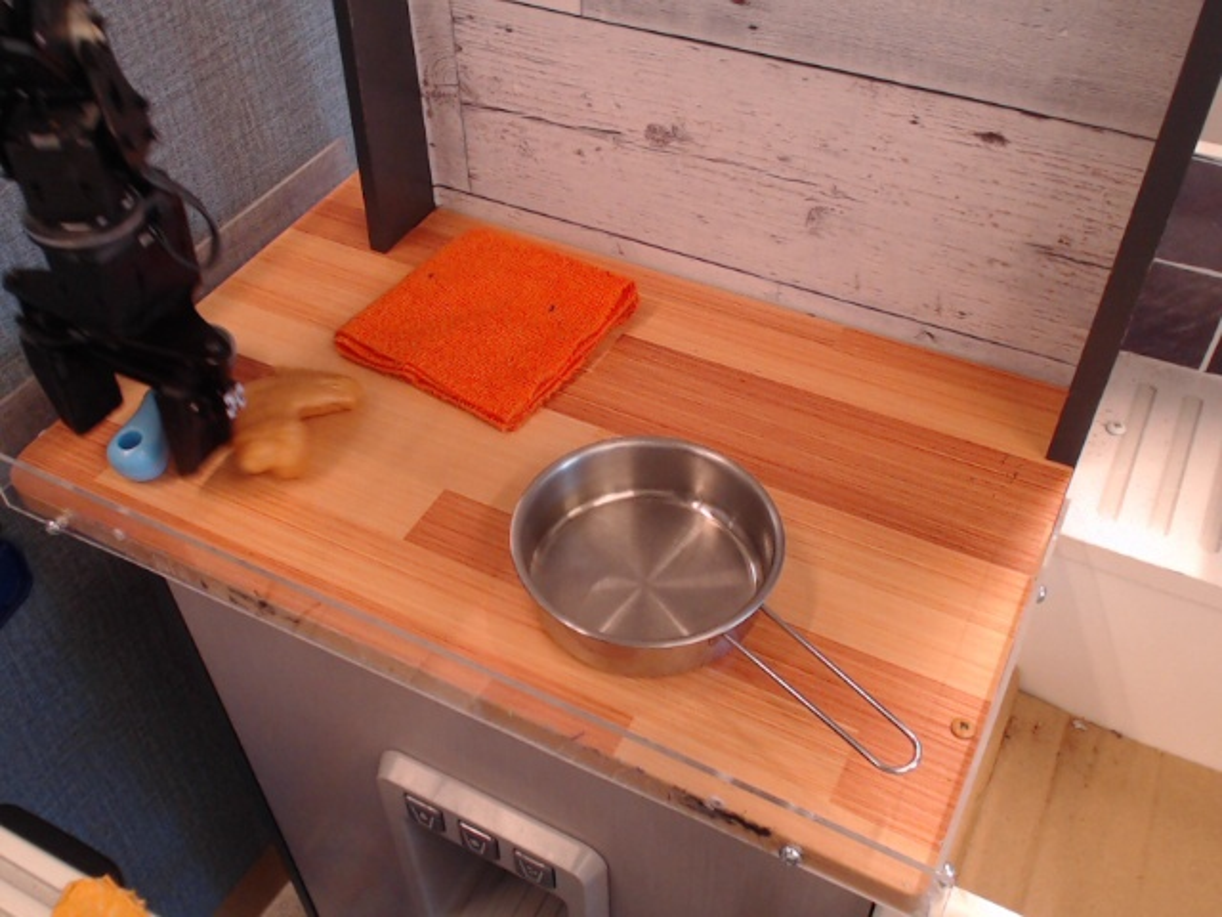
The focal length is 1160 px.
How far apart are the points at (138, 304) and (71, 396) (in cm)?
6.8
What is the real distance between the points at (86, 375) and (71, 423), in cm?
2.2
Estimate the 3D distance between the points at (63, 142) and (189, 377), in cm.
9.5
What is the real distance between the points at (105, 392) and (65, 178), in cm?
12.6
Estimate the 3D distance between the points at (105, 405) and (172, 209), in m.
0.107
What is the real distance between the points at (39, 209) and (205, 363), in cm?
7.6
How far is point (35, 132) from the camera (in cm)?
38.0
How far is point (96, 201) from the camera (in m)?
0.396
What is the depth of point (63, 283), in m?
0.424
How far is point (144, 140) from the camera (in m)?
0.413
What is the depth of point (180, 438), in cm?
45.2
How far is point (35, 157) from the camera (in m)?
0.383
